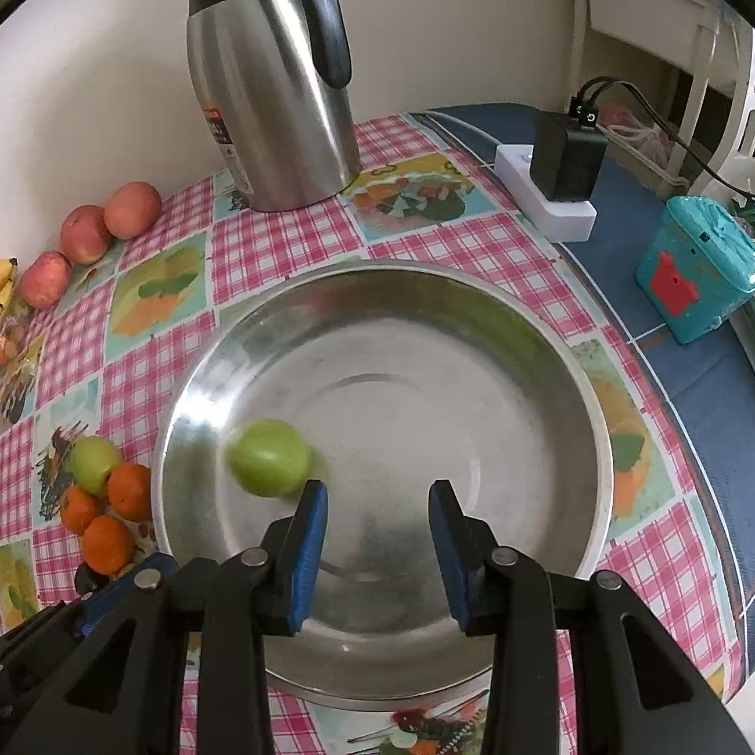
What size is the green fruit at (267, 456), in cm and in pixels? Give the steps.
Real size: about 3.9 cm
Edge pixels: (246, 426), (291, 490)
Size in pixels = sqrt((291 - 246)^2 + (490 - 426)^2) = 78 px
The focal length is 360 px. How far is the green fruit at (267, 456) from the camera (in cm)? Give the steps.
Distance from the camera = focal length * real size / size in pixels = 360 * 3.9 / 78 = 18.0 cm
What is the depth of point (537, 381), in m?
0.175
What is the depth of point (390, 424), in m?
0.197
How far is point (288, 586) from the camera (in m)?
0.072
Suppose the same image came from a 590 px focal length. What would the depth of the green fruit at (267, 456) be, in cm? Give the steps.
Distance from the camera = focal length * real size / size in pixels = 590 * 3.9 / 78 = 29.5 cm
